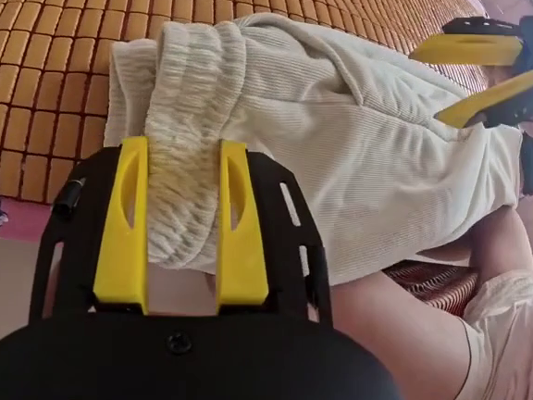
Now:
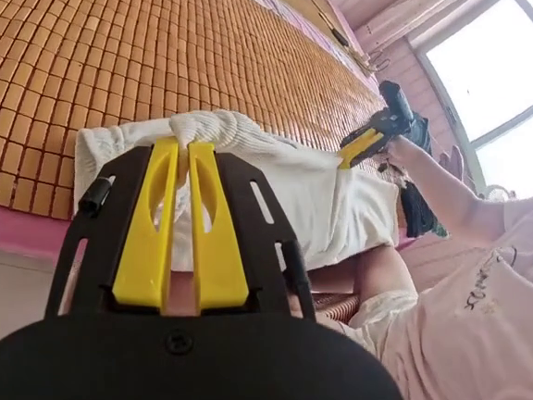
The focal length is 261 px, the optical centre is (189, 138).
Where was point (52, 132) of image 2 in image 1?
[69, 83]
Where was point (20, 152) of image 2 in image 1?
[28, 118]
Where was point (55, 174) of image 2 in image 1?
[76, 143]
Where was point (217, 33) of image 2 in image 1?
out of view
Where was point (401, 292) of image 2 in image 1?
[522, 272]
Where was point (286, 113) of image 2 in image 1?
[401, 30]
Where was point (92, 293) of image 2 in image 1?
on the gripper
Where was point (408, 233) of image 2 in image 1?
[524, 191]
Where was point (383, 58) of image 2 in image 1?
out of view
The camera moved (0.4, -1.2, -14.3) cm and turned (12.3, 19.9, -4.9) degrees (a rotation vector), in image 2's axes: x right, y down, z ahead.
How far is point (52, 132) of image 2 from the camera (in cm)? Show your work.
In image 1: (69, 83)
Lens distortion: too large to triangulate
Depth by eye ≈ 32.6 cm
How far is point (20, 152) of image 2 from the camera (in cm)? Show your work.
In image 1: (28, 118)
Lens distortion: too large to triangulate
Depth by eye ≈ 29.2 cm
